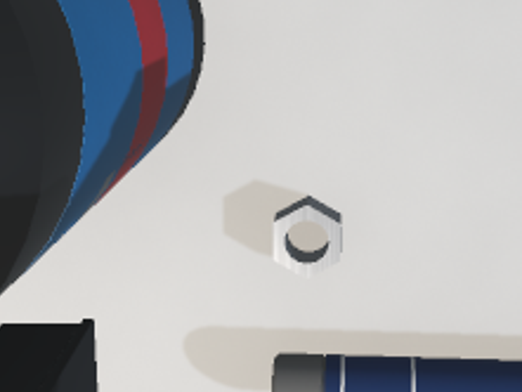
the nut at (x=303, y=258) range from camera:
22.1 cm
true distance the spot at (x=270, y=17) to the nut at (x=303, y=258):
5.8 cm
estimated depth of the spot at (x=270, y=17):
21.1 cm
